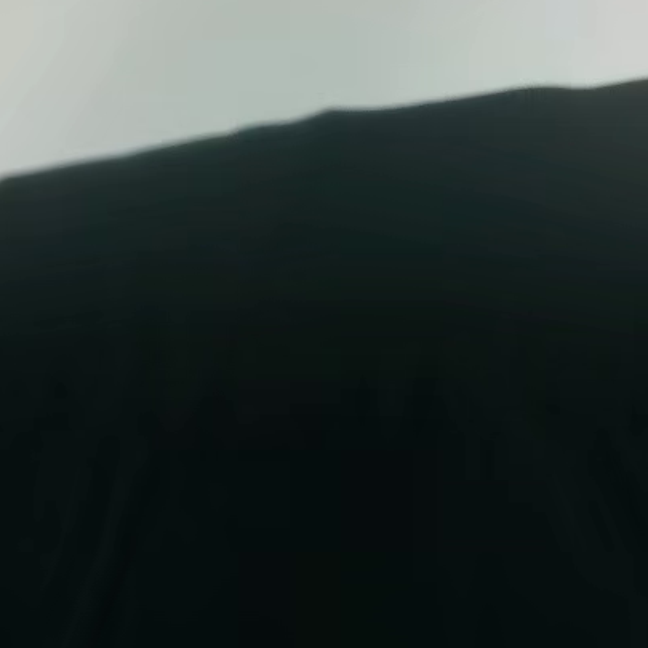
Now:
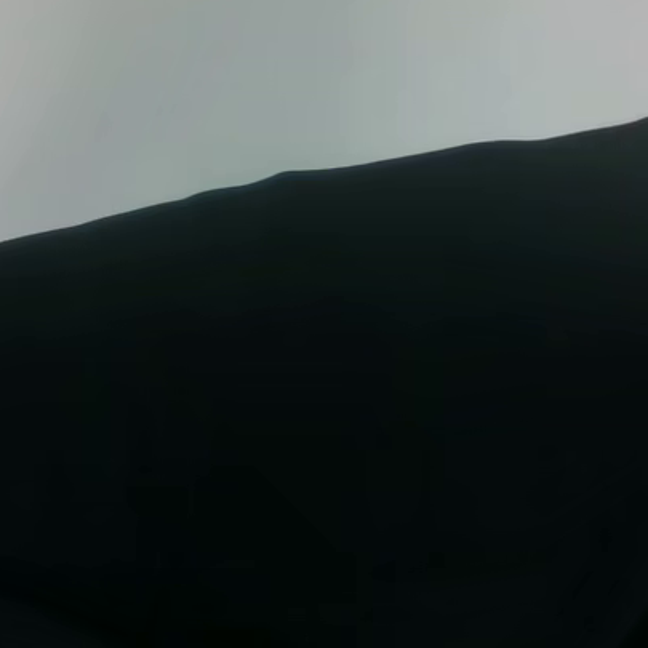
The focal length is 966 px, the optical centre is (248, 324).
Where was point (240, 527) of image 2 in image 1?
[236, 419]
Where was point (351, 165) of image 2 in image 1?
[396, 107]
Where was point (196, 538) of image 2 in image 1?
[191, 427]
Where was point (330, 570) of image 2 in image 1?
[319, 461]
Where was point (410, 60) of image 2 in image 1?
[469, 17]
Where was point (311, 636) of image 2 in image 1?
[290, 518]
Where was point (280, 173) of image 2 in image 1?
[325, 108]
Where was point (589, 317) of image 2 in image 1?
[616, 243]
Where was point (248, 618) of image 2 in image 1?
[231, 500]
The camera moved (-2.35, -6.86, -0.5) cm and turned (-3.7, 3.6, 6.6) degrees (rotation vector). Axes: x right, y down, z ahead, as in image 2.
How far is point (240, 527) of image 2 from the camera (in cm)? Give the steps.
Same point in image 1: (236, 419)
Lens distortion: small
Corrected for the turn = (236, 419) rotated by (3.7, -3.6, -6.6) degrees = (183, 361)
Disparity in y = 361 − 527 = -166 px
Pixels from centre = 361 − 324 = 37 px
Depth = (focal length × move down − pixels from centre × move ahead) ÷ disparity = (966 × (-6.86) − 37 × (-0.5)) ÷ (-166) = (-6626.76 − (-18.5)) ÷ (-166) = -6608.26 ÷ (-166) = 39.8 cm
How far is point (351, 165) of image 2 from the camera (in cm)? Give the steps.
Same point in image 1: (396, 107)
Lens distortion: small
Corrected for the turn = (396, 107) rotated by (3.7, -3.6, -6.6) degrees = (307, 30)
Disparity in y = 30 − 165 = -135 px
Pixels from centre = 30 − 324 = -294 px
Depth = (focal length × move down − pixels from centre × move ahead) ÷ disparity = (966 × (-6.86) − (-294) × (-0.5)) ÷ (-135) = (-6626.76 − 147) ÷ (-135) = -6773.76 ÷ (-135) = 50.2 cm
